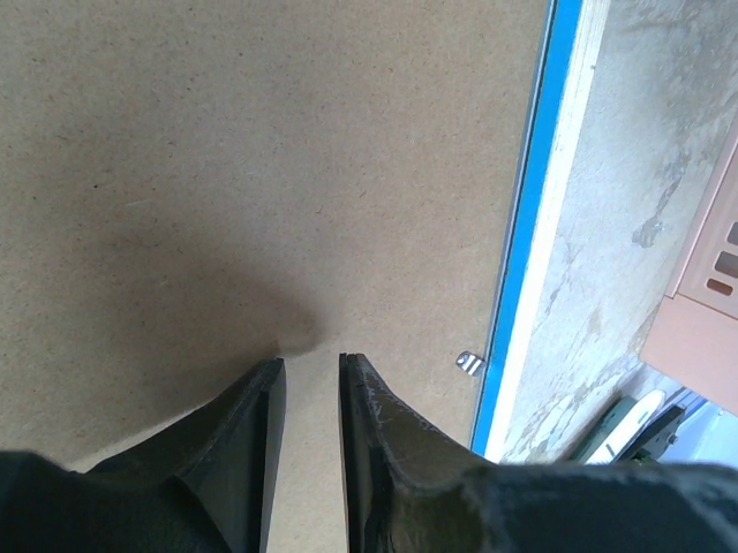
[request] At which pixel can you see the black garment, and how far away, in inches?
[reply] I'd need a view that shows the black garment, and this one doesn't.
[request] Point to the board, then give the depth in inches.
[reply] [128, 173], 4.0 inches
